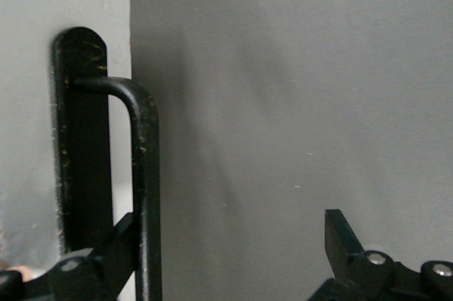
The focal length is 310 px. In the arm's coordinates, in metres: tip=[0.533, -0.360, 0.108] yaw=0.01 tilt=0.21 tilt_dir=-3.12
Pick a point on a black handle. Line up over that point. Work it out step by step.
Black handle: at (142, 182)
Going straight down, the gripper lands at: (272, 170)
Offset right in the image ≈ -0.025 m
Offset up in the image ≈ 0.039 m (as if seen from straight overhead; perspective puts the point's pixel below the landing spot)
Image right, in the arm's axes = (cos(yaw), sin(yaw)) = (cos(0.01), sin(0.01)) = (1.000, 0.010)
Image up, in the arm's axes = (-sin(yaw), cos(yaw)) = (-0.010, 1.000)
Move = offset right × image right + offset up × image up = -0.025 × (1.000, 0.010) + 0.039 × (-0.010, 1.000) = (-0.025, 0.039) m
Goal = tip + move = (0.533, -0.360) + (-0.025, 0.039) = (0.508, -0.321) m
Length of the move = √((-0.025)² + 0.039²) = 0.046 m
Lined up to begin with (within 0.02 m)? 0.046 ≥ 0.02, so no
